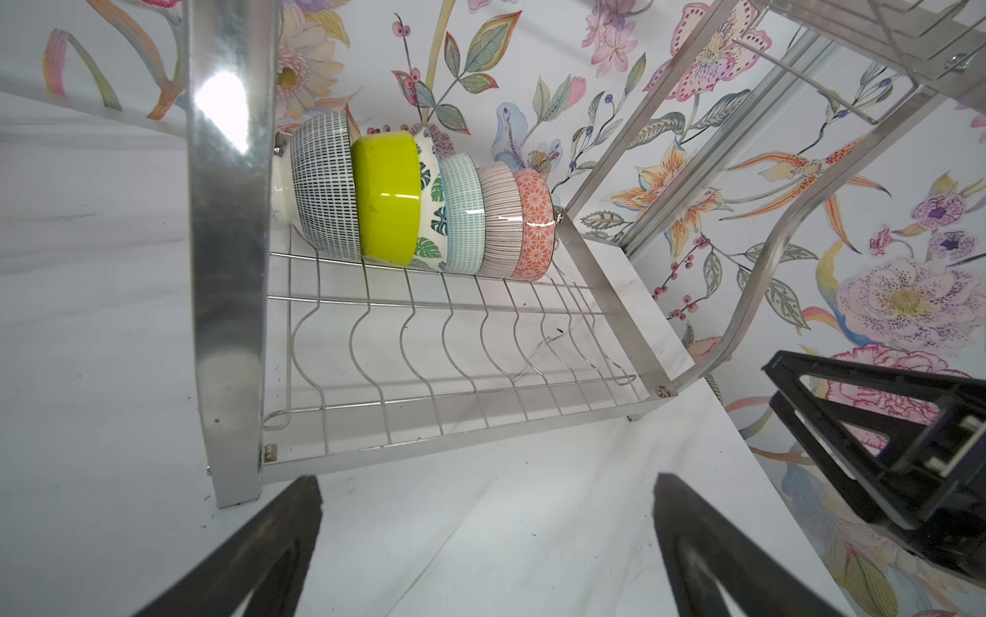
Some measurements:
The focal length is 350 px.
Euclidean distance, fingertips → the lime-green bowl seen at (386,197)? Reply in plain English. -> Something like 22.6 centimeters.
